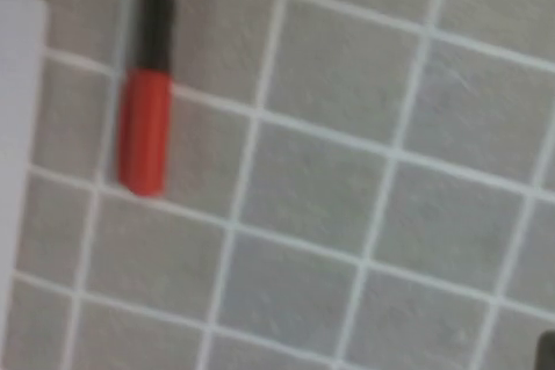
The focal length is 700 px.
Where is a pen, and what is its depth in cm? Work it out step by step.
Pixel: (144, 110)
Endpoints: (130, 74), (169, 77)
Apparent size = sqrt((169 - 130)**2 + (77 - 74)**2) = 39 px
True size ~ 1.3 cm
Distance from the camera = focal length * true size / apparent size = 700 * 1.3 / 39 = 23.3 cm
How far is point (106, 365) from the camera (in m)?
0.264
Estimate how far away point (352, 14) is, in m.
0.225
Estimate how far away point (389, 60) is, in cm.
22.9
